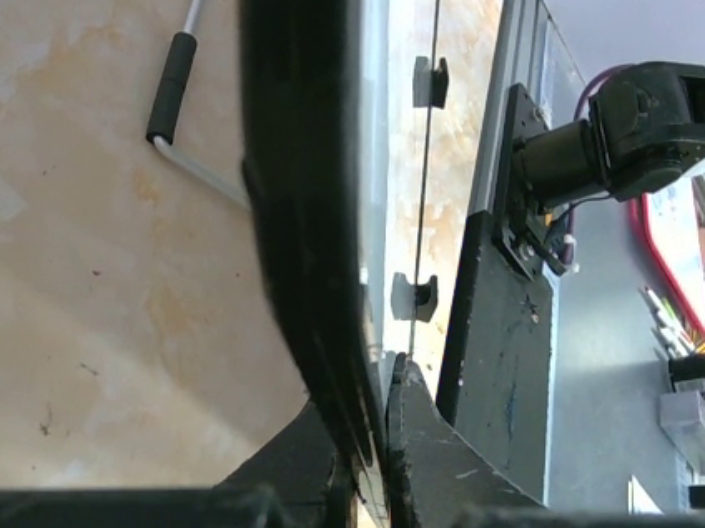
The metal handle located at (x=172, y=87) lies at roughly 26 centimeters from the camera.
From where the picture was taken, the spot at pixel (x=143, y=366) is about 22 centimeters away.
The z-distance from the camera to the spot at pixel (x=642, y=100) is 46 centimeters.
Measured from the camera, the spot at pixel (x=684, y=145) is 45 centimeters away.
